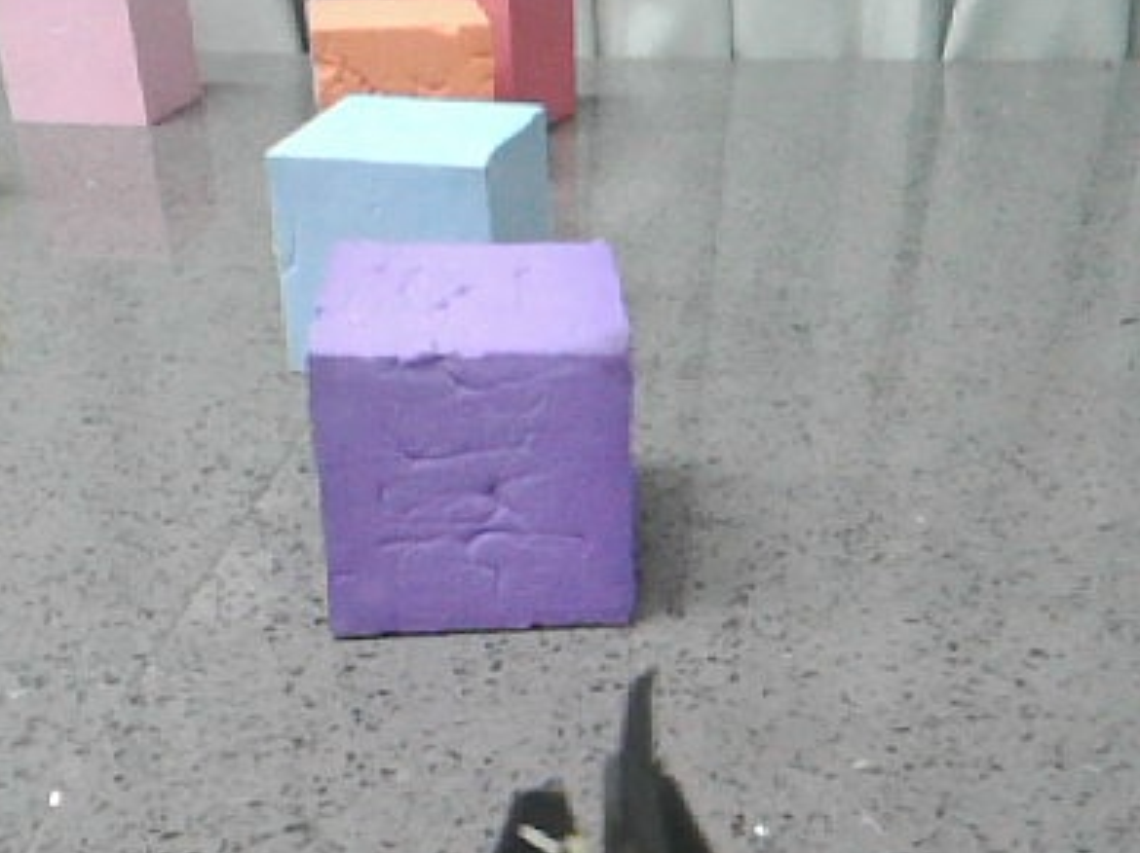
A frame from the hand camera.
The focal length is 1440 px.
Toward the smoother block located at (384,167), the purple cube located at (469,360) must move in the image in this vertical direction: up.
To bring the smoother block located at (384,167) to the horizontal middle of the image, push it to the right.
